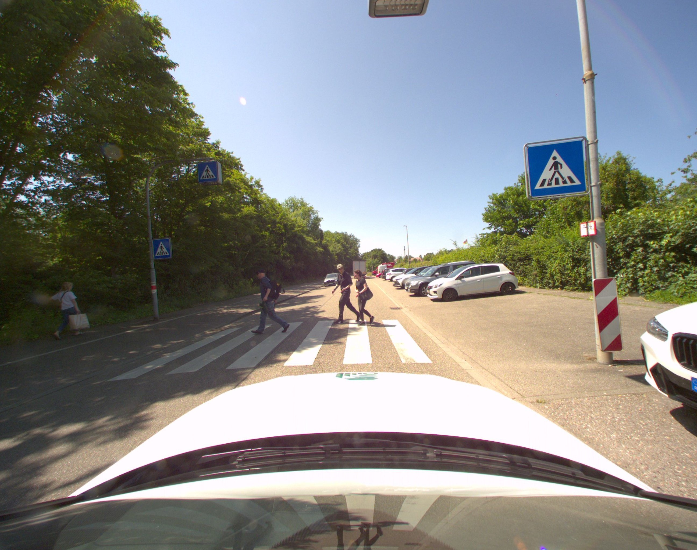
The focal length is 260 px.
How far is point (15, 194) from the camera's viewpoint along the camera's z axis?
6.81 metres

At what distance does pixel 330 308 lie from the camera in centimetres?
1120

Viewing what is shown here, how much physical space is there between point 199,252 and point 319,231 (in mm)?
57149

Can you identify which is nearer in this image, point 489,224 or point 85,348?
point 85,348

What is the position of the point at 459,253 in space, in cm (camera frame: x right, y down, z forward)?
(916, -171, 2238)

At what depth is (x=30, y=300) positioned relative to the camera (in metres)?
9.79

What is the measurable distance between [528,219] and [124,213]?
87.8 ft

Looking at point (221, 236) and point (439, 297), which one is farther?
point (221, 236)

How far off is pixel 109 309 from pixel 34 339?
116 inches

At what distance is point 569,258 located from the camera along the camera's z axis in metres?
10.0

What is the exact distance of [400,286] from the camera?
20.0 m

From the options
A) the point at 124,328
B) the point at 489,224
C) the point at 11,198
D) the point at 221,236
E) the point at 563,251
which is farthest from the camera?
the point at 489,224

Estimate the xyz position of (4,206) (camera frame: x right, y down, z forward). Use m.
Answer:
(-9.31, -1.76, 6.95)

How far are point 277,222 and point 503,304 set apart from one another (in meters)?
28.5

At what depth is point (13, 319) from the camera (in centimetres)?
855

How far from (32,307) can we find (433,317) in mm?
13821

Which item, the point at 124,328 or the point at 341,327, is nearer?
the point at 341,327

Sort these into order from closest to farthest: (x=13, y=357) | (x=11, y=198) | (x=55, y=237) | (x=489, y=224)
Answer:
(x=13, y=357) → (x=11, y=198) → (x=55, y=237) → (x=489, y=224)

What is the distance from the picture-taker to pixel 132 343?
22.6 ft

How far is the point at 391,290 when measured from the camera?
63.3 ft

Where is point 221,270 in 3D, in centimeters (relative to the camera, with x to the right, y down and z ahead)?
(-1033, -23, 2041)

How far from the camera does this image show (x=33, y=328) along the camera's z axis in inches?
313

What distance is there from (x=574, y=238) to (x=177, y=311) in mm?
18130
